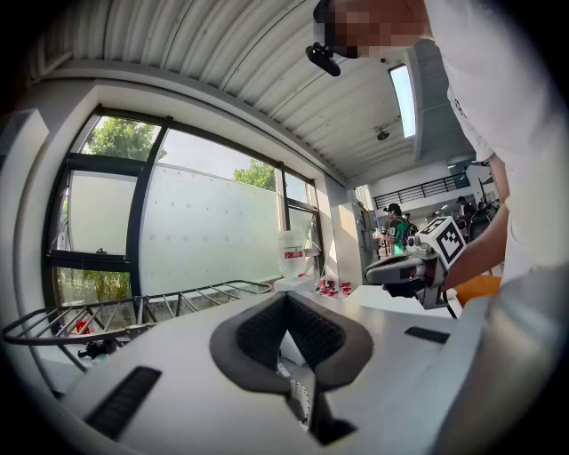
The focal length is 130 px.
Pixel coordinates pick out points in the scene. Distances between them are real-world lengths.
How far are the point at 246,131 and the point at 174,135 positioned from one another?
2.690 feet

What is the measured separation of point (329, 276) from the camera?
7.304ft

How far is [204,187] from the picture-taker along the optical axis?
4.037 ft

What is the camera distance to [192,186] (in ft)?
3.748

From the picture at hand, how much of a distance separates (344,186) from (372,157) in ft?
3.633

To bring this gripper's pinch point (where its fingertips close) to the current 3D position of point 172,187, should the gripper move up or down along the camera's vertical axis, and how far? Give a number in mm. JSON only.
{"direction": "up", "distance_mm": 427}

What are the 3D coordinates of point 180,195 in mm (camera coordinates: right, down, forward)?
(-979, -294, 1045)

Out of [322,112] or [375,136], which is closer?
[322,112]

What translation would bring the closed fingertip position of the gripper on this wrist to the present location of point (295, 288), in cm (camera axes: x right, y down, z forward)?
(7.9, 45.3, 94.0)

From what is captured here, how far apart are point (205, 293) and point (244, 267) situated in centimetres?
47.9

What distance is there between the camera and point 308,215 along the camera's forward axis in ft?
8.467

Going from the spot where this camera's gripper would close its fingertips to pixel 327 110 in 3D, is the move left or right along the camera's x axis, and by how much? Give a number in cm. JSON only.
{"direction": "right", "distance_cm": 56.3}

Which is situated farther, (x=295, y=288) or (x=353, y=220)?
(x=353, y=220)

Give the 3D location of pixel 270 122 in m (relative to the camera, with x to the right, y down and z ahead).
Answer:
(-0.185, -1.351, 1.451)

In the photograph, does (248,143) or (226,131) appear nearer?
(226,131)

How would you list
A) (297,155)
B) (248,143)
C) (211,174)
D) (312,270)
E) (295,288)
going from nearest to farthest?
(295,288)
(211,174)
(248,143)
(297,155)
(312,270)

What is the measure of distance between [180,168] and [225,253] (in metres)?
0.980

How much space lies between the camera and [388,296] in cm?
73.8

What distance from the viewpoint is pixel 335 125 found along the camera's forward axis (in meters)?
1.677

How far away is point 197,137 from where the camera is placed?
3.919 feet

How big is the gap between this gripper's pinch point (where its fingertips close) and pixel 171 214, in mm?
1340

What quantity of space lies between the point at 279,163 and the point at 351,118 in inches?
51.64

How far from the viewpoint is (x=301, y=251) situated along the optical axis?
1.209 m

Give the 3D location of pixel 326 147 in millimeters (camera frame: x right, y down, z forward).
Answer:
(759, -1472, 2174)

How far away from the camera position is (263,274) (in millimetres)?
1583

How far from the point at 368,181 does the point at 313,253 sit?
91.55 inches

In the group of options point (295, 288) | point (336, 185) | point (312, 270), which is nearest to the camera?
point (295, 288)
